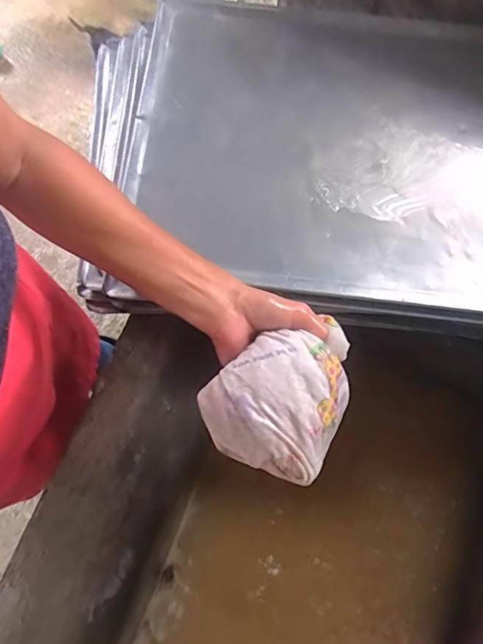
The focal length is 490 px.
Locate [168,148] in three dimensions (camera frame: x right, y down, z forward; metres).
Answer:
(-0.076, -0.183, 0.529)

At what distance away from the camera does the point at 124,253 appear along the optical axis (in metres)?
0.400

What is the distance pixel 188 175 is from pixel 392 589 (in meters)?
0.623

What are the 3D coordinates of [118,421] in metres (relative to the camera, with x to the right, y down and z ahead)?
(-0.140, 0.116, 0.574)

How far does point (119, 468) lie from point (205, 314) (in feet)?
0.872

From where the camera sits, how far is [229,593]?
2.244 ft

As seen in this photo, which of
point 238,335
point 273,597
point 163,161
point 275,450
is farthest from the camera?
point 273,597

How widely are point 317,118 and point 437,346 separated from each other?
304 mm

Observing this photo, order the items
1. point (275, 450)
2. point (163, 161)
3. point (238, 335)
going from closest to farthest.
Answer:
point (275, 450), point (238, 335), point (163, 161)

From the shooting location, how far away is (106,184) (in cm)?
42.3

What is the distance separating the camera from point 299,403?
356 millimetres

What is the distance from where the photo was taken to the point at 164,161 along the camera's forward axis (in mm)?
525

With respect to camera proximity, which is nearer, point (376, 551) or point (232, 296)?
point (232, 296)

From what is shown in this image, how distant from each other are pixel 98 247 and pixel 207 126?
8.58 inches

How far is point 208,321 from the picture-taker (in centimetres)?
39.4

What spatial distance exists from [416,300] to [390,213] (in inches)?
3.94

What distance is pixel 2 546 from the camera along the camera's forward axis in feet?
4.087

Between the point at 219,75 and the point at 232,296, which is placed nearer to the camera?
the point at 232,296

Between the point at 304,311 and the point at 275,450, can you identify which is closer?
the point at 275,450

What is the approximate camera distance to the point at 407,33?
55.3 cm

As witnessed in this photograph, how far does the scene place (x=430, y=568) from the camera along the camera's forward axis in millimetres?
685

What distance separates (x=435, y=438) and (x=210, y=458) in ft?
1.098

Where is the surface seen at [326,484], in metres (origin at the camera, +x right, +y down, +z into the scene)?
(0.128, 0.243, 0.718)
